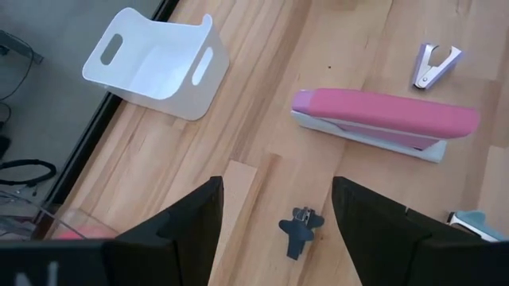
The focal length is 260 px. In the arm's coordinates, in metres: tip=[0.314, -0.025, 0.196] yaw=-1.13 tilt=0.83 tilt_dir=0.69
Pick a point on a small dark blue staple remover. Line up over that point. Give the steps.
Small dark blue staple remover: at (301, 231)
Going straight down, the gripper lands at: (311, 234)
Gap right in the picture ~ -0.009 m
Gap up in the picture ~ 0.003 m
Picture right, in the arm's axes = (cos(yaw), sin(yaw)) = (cos(-1.13), sin(-1.13)) = (0.427, -0.904)
Picture up, in the arm's axes = (-sin(yaw), cos(yaw)) = (0.904, 0.427)
Move = gap right * picture right + gap up * picture up = -0.009 * (0.427, -0.904) + 0.003 * (0.904, 0.427) = (-0.001, 0.009) m
Target = tip + move = (0.314, -0.025) + (-0.001, 0.009) = (0.313, -0.016) m
Distance to move = sqrt((-0.001)**2 + 0.009**2) = 0.009 m
Lined up before the move (within 0.02 m)? 0.009 < 0.02, so yes
